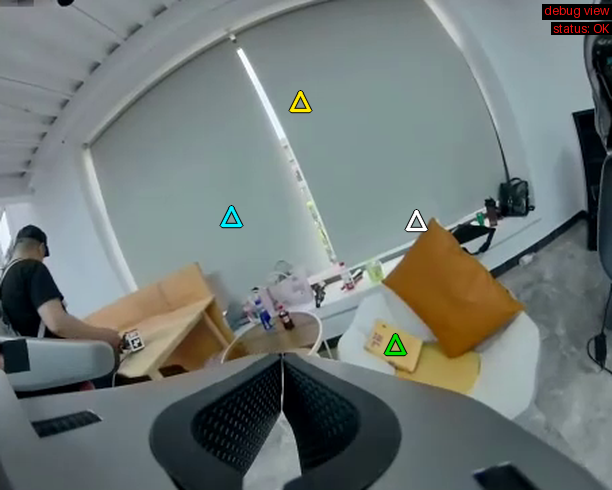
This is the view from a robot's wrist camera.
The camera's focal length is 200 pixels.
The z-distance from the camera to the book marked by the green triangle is 2.8 ft.
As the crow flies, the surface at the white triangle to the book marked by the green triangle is 3.3 ft.
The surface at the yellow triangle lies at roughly 4.2 ft from the camera.
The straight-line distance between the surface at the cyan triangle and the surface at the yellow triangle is 3.2 ft.
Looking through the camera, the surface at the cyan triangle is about 4.8 ft away.
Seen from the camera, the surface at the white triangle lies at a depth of 4.8 ft.
